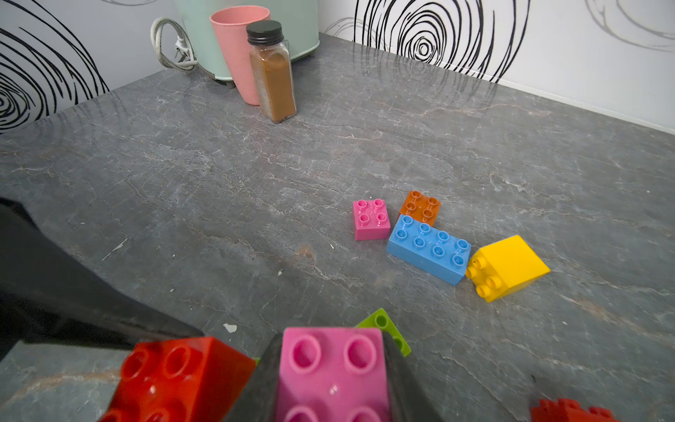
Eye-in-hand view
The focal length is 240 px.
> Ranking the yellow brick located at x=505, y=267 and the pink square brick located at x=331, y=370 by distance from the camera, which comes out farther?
the yellow brick
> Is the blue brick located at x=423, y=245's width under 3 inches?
yes
